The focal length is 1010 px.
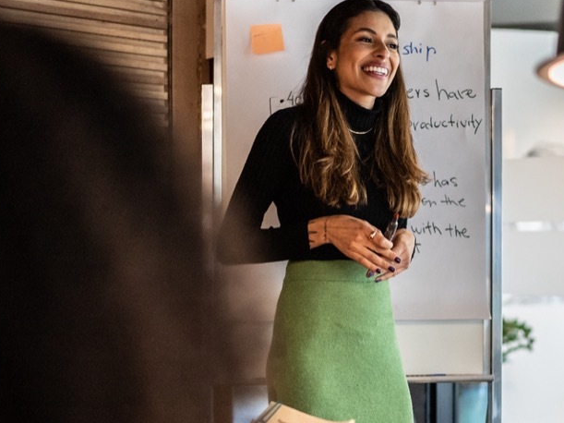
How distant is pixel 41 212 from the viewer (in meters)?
0.44

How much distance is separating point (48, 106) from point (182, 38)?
10.5 ft

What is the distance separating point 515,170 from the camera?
447 cm

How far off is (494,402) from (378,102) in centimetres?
151

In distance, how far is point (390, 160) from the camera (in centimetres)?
290

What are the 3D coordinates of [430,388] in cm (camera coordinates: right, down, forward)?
(60, 72, 403)

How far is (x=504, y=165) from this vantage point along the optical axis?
457 cm

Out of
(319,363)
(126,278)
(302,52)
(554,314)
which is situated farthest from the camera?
(554,314)

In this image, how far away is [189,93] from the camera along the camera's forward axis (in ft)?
11.8

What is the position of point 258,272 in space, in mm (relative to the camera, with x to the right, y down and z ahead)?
(-12, 33, 543)

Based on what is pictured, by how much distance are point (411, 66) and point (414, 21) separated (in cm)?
15

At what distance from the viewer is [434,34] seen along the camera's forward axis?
11.3ft

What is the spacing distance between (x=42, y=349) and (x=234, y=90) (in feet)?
9.60

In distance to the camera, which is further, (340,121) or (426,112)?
(426,112)

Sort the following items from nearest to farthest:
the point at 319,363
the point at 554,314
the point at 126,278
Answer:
the point at 126,278 < the point at 319,363 < the point at 554,314

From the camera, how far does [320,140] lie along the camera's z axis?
9.23 feet

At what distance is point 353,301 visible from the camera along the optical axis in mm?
2720

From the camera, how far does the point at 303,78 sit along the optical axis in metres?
3.35

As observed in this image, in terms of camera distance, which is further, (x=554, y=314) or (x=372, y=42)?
(x=554, y=314)

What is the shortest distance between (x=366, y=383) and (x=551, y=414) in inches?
112

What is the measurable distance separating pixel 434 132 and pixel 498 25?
6.86 ft

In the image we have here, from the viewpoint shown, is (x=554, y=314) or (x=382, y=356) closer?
(x=382, y=356)

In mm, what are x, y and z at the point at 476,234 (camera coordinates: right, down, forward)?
(667, 77, 3421)
